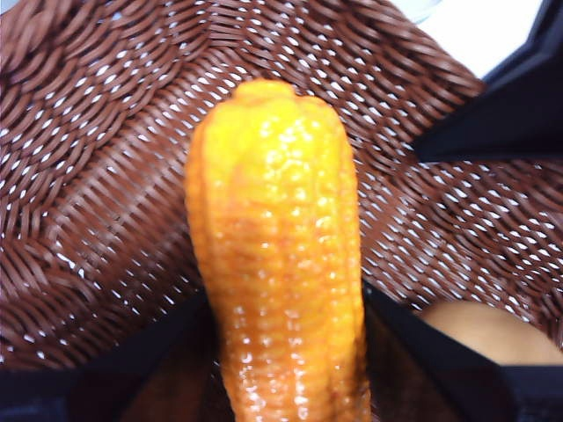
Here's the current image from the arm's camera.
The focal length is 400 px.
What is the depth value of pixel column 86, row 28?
The camera is 15.2cm from pixel column 86, row 28.

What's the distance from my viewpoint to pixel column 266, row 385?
About 10.2cm from the camera.

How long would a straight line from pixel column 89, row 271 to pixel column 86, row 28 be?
Straight line: 9.9cm.

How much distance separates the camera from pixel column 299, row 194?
It's roughly 9.3cm from the lens.

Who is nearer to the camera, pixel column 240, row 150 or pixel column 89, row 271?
Should be pixel column 240, row 150.

